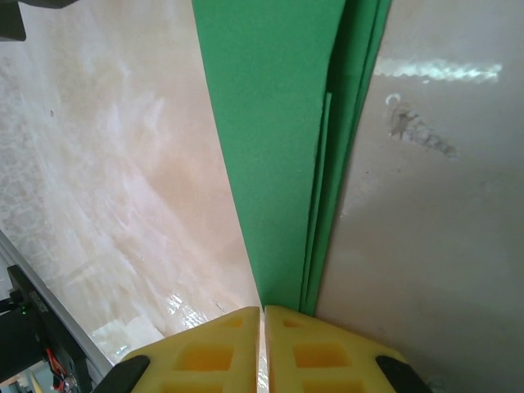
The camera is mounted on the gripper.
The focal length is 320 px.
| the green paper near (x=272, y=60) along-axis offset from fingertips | 6 mm |
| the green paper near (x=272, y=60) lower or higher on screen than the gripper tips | higher |
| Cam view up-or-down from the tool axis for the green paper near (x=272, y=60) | up |
